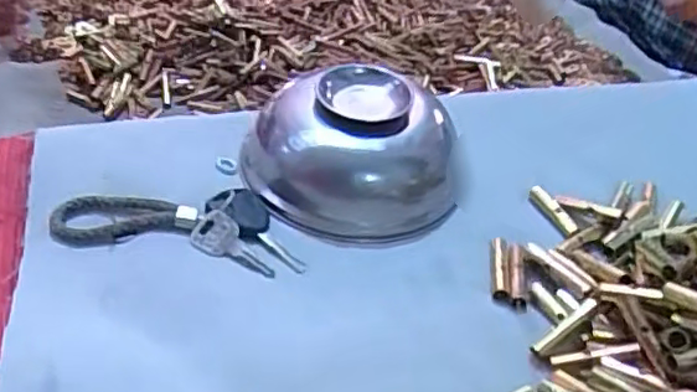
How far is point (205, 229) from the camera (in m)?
0.409
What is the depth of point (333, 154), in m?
0.431
